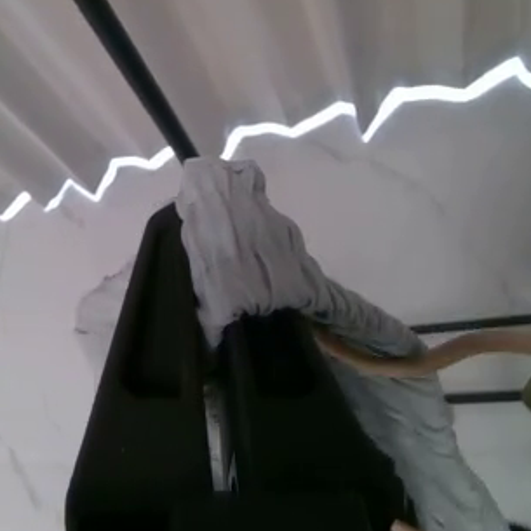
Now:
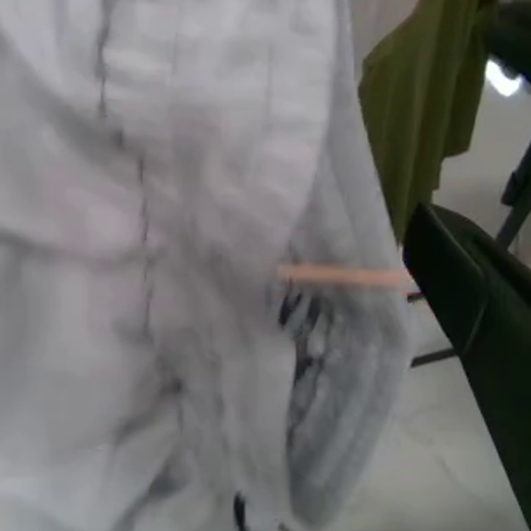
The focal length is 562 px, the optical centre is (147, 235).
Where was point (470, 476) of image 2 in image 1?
out of view
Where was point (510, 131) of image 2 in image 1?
out of view
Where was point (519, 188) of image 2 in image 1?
out of view
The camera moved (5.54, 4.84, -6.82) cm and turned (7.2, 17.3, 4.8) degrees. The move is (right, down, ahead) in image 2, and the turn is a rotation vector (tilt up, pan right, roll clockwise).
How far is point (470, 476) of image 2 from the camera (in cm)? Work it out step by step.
In image 1: out of view, so can't triangulate
Depth ~ 108.4 cm
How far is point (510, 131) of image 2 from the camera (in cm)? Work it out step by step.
In image 1: out of view, so can't triangulate
Depth ~ 149.7 cm
